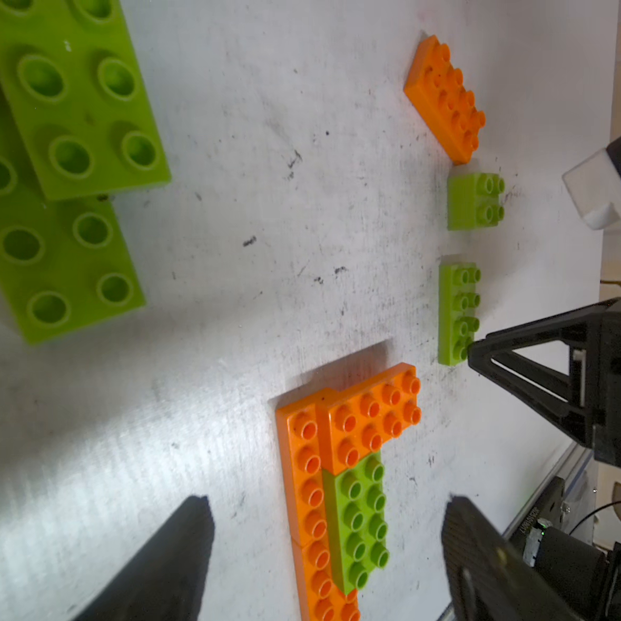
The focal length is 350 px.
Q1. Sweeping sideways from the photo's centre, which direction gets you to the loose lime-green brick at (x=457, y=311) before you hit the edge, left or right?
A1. Right

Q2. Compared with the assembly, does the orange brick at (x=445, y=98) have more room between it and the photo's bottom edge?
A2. Yes

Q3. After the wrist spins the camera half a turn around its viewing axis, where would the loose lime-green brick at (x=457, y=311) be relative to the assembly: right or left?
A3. Left

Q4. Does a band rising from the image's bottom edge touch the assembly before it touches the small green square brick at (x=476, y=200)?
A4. Yes

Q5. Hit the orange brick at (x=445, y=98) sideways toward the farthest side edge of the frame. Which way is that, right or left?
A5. Left

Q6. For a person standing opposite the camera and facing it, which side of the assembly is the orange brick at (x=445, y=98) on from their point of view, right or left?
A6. Left

